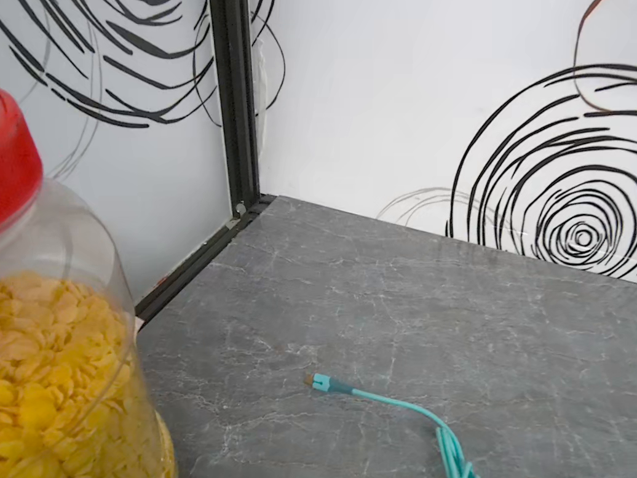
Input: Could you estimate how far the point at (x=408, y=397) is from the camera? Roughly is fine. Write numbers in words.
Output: Twenty-nine centimetres.
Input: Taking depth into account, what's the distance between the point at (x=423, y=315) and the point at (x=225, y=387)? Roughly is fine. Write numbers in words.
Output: Eighteen centimetres.
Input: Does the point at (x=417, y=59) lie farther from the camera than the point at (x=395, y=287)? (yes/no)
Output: Yes.
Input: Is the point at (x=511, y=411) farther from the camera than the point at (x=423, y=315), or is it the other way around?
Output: The point at (x=423, y=315).
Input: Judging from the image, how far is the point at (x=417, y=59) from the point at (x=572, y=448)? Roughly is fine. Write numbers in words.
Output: Thirty-nine centimetres.
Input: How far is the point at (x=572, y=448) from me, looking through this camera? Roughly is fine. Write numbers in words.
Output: Twenty-six centimetres.
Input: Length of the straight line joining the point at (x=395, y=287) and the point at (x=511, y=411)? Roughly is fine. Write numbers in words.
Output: Sixteen centimetres.
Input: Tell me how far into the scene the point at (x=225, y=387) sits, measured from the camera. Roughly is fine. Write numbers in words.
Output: Thirty centimetres.
